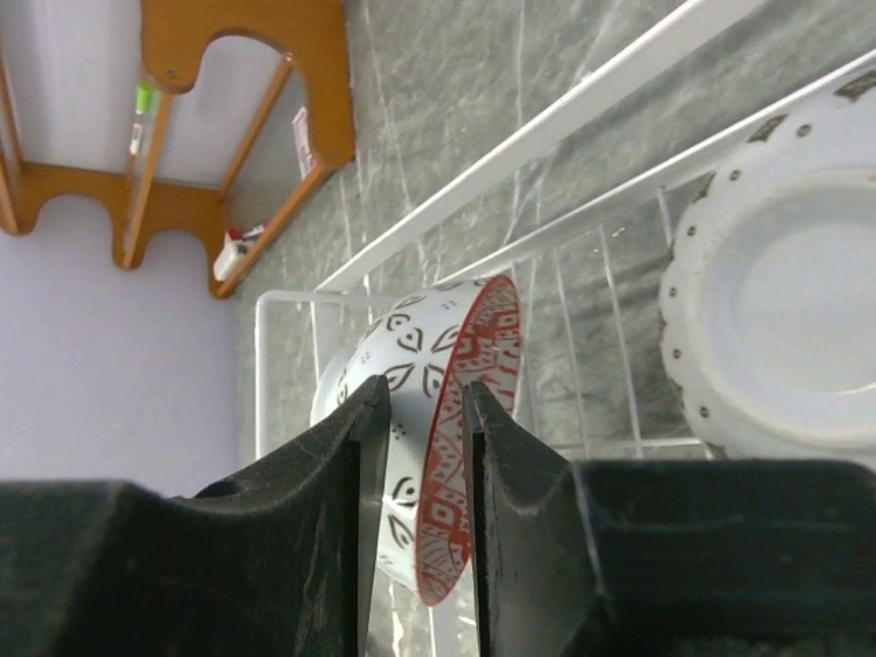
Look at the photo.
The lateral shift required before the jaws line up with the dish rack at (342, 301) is 5 cm left.
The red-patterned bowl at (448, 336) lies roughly 2 cm from the fingertips.
